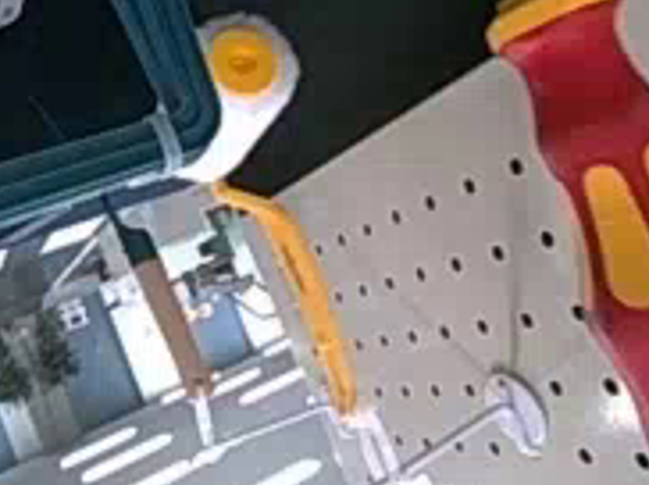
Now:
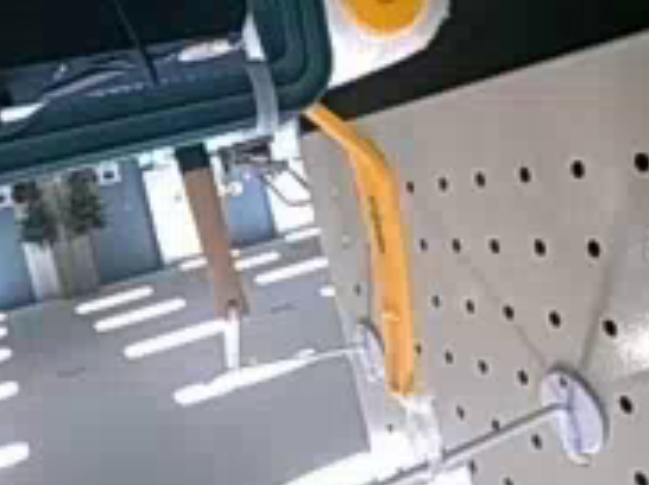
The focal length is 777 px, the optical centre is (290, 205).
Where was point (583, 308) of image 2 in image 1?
[502, 309]
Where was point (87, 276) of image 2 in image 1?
[67, 427]
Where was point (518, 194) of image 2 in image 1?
[429, 221]
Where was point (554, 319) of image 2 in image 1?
[482, 326]
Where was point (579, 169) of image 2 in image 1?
[470, 185]
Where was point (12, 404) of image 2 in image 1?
out of view
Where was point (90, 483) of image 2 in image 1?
out of view
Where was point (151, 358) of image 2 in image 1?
out of view
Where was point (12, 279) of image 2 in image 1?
out of view
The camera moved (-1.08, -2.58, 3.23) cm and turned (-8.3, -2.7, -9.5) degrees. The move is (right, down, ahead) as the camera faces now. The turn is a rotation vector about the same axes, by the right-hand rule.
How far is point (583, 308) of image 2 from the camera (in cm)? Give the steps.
Match in image 1: (502, 309)
Lens distortion: small
With the camera's turn undone = (502, 309) rotated by (8.3, 2.7, 9.5) degrees = (528, 234)
Shift in y = 234 − 308 = -74 px
Pixels from centre = 234 − 205 = 29 px
Depth = (focal length × move down − pixels from centre × move ahead) / shift = (777 × (-2.58) − 29 × 3.23) / (-74) = (-2004.66 − 93.67) / (-74) = -2098.33 / (-74) = 28.4 cm
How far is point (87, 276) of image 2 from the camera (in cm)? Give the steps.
Match in image 1: (67, 427)
Lens distortion: small
With the camera's turn undone = (67, 427) rotated by (8.3, 2.7, 9.5) degrees = (88, 273)
Shift in y = 273 − 276 = -3 px, too small to triangulate
Depth ≈ 374.3 cm
